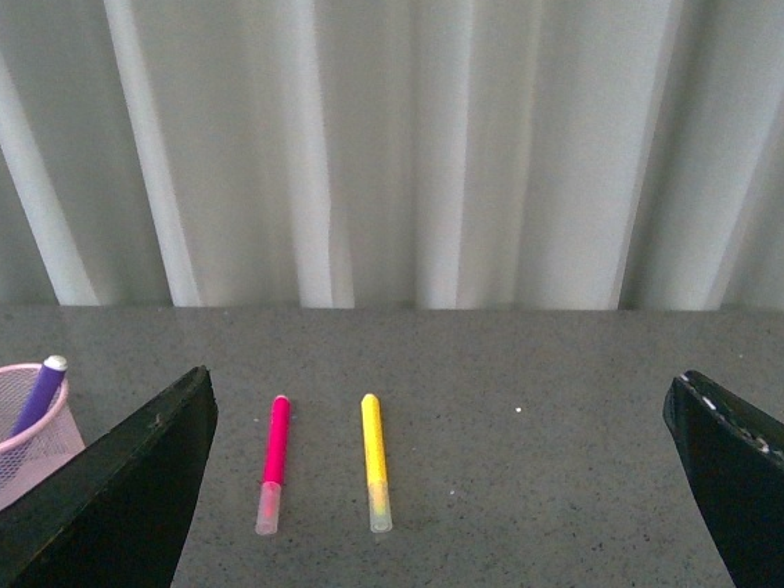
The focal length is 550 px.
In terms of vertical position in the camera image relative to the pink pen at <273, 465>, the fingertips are further up.
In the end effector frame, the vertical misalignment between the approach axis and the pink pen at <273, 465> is 28.4 cm down.
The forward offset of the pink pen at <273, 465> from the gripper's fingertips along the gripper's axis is 21.7 cm.
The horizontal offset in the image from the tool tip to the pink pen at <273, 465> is 9.8 cm to the left.
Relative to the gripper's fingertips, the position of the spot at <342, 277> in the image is higher.
